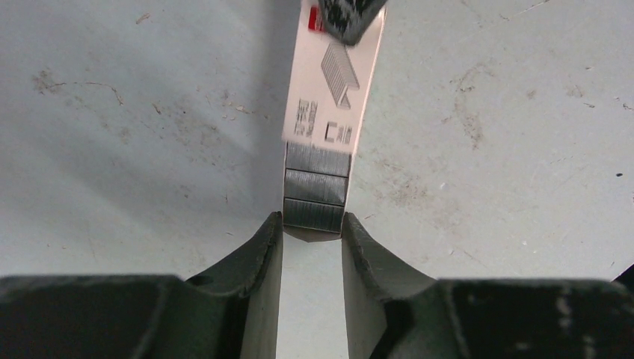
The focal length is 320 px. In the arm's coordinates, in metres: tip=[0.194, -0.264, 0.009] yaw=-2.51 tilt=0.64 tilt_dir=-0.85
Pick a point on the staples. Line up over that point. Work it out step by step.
Staples: pixel (315, 188)
Spot straight below the gripper: (314, 218)
Error right in the image ~ 0.002 m
Error up in the image ~ 0.018 m
Image right, in the arm's axes = (cos(yaw), sin(yaw)) = (cos(-2.51), sin(-2.51)) = (-0.807, -0.590)
Image up, in the arm's axes = (-sin(yaw), cos(yaw)) = (0.590, -0.807)
Move = error right * image right + error up * image up = 0.002 * (-0.807, -0.590) + 0.018 * (0.590, -0.807) = (0.009, -0.016) m
Goal = tip + move = (0.194, -0.264) + (0.009, -0.016) = (0.203, -0.280) m
Length of the move = sqrt(0.009**2 + (-0.016)**2) = 0.018 m
Already lined up (within 0.02 m)? 0.018 < 0.02, so yes
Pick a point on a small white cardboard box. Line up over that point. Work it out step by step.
Small white cardboard box: pixel (335, 83)
Spot straight below the gripper: (314, 218)
Error right in the image ~ 0.010 m
Error up in the image ~ 0.060 m
Image right, in the arm's axes = (cos(yaw), sin(yaw)) = (cos(-2.51), sin(-2.51)) = (-0.807, -0.590)
Image up, in the arm's axes = (-sin(yaw), cos(yaw)) = (0.590, -0.807)
Move = error right * image right + error up * image up = 0.010 * (-0.807, -0.590) + 0.060 * (0.590, -0.807) = (0.027, -0.054) m
Goal = tip + move = (0.194, -0.264) + (0.027, -0.054) = (0.221, -0.318) m
Length of the move = sqrt(0.027**2 + (-0.054)**2) = 0.060 m
Already lined up (within 0.02 m)? 0.060 >= 0.02, so no
